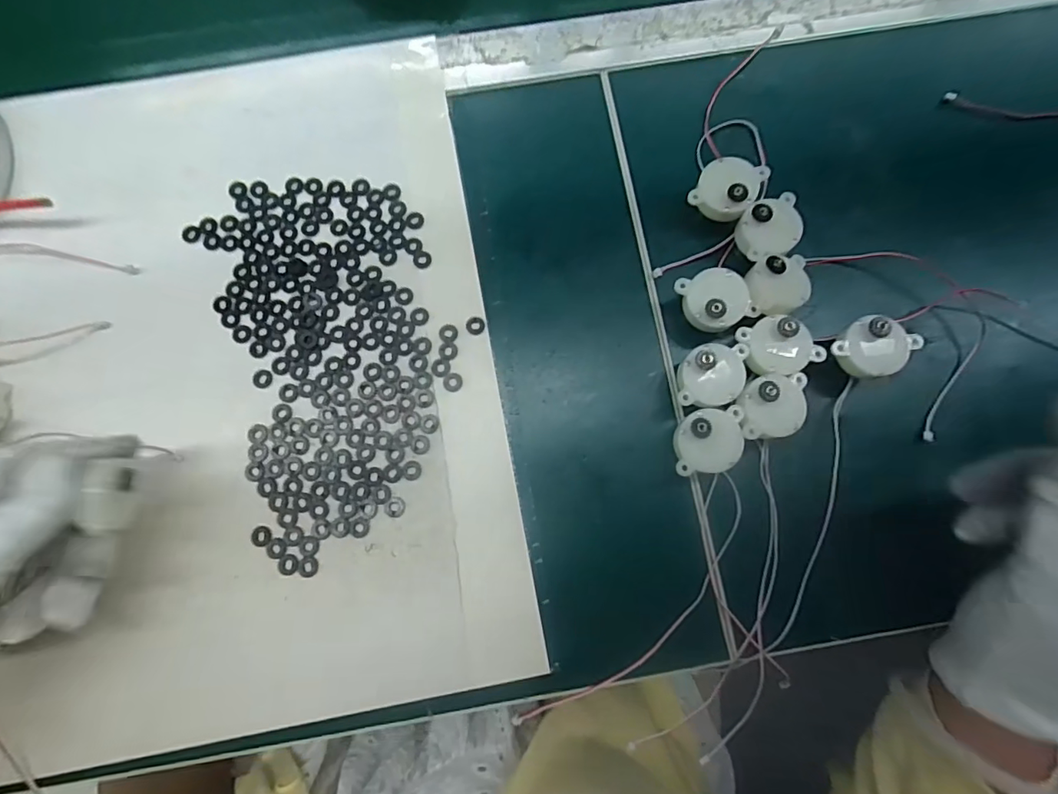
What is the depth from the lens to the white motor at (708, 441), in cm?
27.3
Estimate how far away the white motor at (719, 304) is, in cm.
28.5
